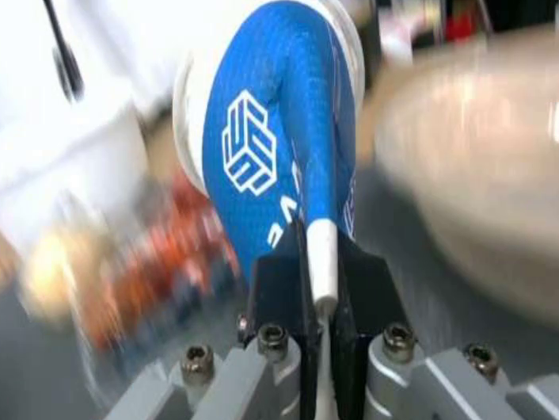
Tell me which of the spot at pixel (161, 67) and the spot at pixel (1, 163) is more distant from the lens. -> the spot at pixel (161, 67)
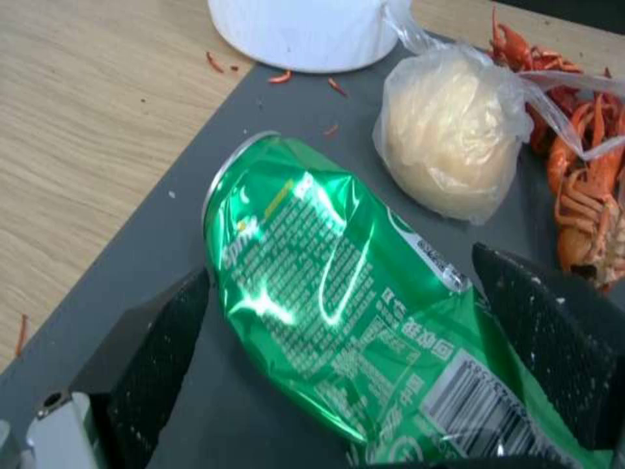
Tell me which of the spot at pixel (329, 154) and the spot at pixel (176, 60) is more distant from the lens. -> the spot at pixel (176, 60)
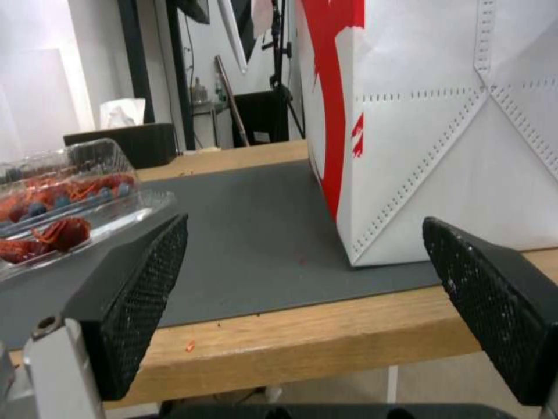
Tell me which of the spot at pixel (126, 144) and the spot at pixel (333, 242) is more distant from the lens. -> the spot at pixel (126, 144)
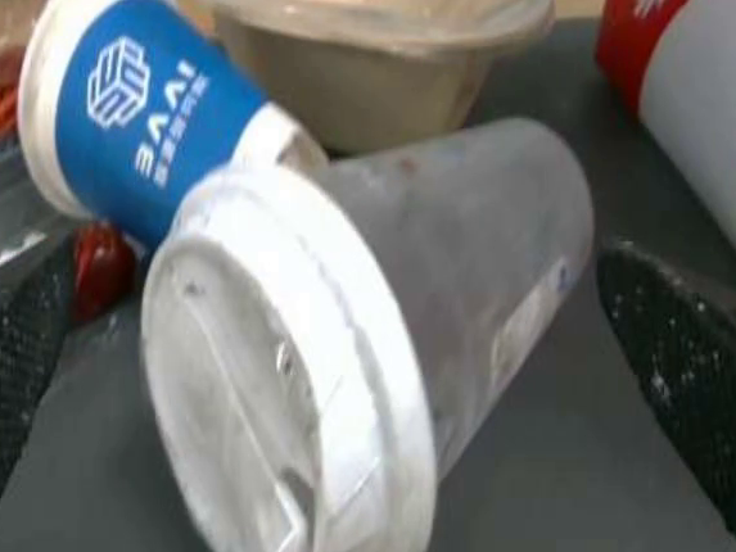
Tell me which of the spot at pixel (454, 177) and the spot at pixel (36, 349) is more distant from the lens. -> the spot at pixel (454, 177)
